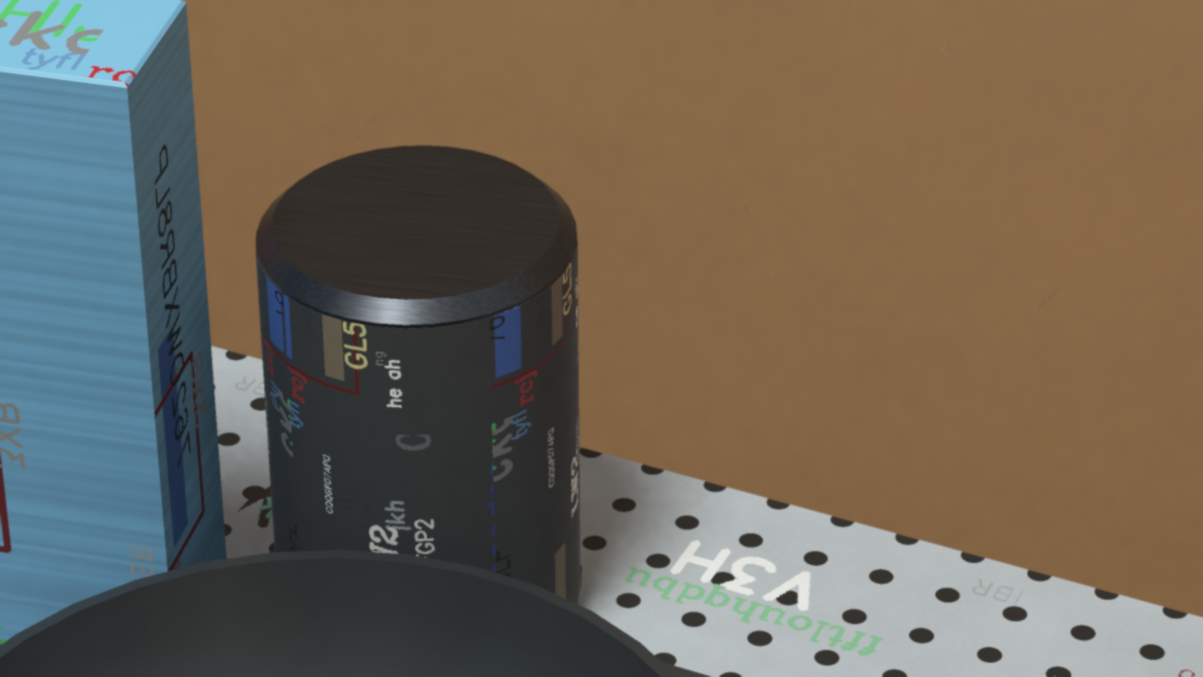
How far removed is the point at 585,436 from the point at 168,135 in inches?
18.40

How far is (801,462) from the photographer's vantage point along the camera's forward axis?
4.114 ft

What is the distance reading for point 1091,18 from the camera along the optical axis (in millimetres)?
1120

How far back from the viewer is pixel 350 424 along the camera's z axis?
34.66 inches

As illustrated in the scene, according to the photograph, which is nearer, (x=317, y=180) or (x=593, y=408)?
(x=317, y=180)

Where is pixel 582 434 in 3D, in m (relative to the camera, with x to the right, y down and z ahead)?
(-0.006, 0.032, 1.289)

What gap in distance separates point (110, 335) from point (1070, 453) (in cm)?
44.2

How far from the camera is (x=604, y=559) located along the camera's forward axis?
3.164ft

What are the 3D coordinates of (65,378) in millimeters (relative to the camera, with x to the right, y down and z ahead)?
(-118, 9, 853)

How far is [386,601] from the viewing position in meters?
0.879

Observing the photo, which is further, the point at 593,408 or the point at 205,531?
the point at 593,408

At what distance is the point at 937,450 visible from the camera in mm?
1227

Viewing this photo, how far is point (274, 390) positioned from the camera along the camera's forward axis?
0.896 meters

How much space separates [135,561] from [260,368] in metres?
0.163

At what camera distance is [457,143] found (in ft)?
4.092

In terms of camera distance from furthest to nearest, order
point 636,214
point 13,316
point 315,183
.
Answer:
1. point 636,214
2. point 315,183
3. point 13,316

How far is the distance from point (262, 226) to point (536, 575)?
10.6 cm
